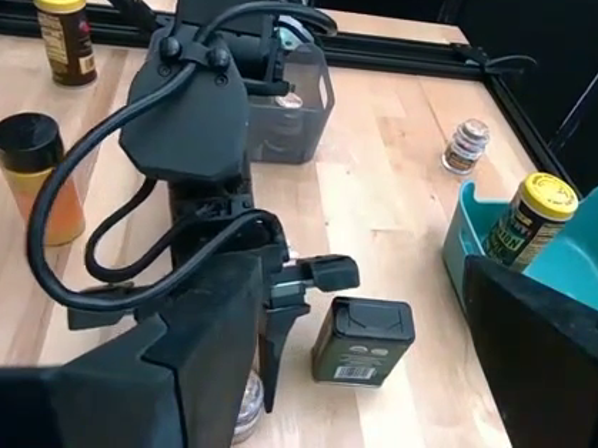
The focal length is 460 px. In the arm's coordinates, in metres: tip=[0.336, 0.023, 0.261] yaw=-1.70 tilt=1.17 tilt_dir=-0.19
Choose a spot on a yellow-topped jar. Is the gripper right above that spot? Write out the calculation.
Yellow-topped jar: at (537, 214)
Spot straight below the gripper: below the picture
Offset right in the picture ≈ 0.205 m
Offset up in the picture ≈ 0.207 m
Picture right, in the arm's axes = (cos(yaw), sin(yaw)) = (cos(-1.70), sin(-1.70)) = (-0.129, -0.992)
Picture up, in the arm's axes = (-sin(yaw), cos(yaw)) = (0.992, -0.129)
Move = offset right × picture right + offset up × picture up = 0.205 × (-0.129, -0.992) + 0.207 × (0.992, -0.129) = (0.179, -0.230) m
Target = tip + move = (0.336, 0.023) + (0.179, -0.230) = (0.515, -0.207) m
Length of the move = √(0.179² + (-0.230)²) = 0.291 m
Lined up (within 0.02 m)? 0.291 ≥ 0.02, so no
